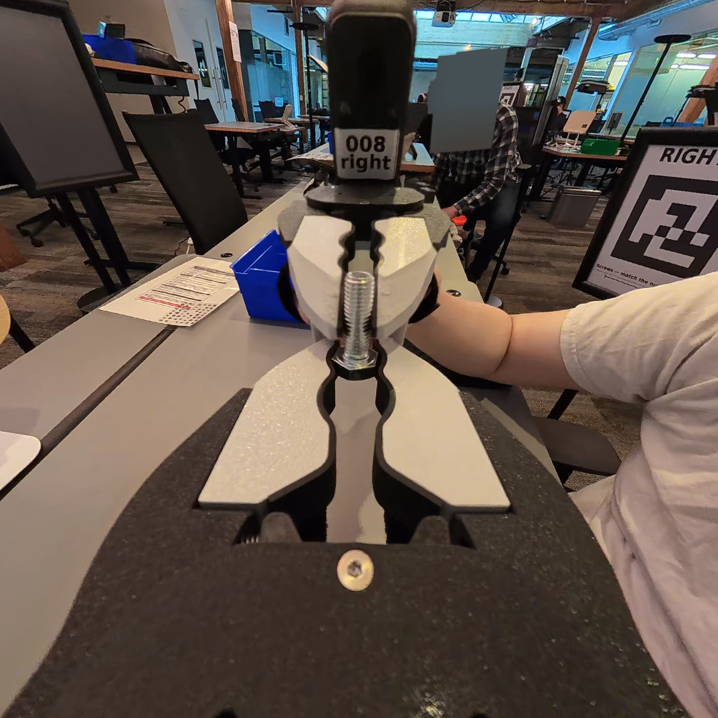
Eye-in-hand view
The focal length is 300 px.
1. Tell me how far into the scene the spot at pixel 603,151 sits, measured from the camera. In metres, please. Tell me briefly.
Roughly 3.4 metres from the viewpoint.
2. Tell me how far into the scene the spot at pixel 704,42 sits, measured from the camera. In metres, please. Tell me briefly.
Roughly 4.3 metres from the viewpoint.
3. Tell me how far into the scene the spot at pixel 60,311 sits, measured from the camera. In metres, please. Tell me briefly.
Roughly 1.8 metres from the viewpoint.
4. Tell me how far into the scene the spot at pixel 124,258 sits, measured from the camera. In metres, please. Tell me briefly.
Roughly 2.2 metres from the viewpoint.
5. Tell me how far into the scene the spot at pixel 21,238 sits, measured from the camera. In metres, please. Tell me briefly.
Roughly 2.6 metres from the viewpoint.
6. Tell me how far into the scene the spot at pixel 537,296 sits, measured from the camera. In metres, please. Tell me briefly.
Roughly 2.3 metres from the viewpoint.
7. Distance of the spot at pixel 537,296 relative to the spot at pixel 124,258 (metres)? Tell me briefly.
About 3.1 metres, straight-line.
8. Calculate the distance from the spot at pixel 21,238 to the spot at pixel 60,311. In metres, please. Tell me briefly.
~1.6 metres
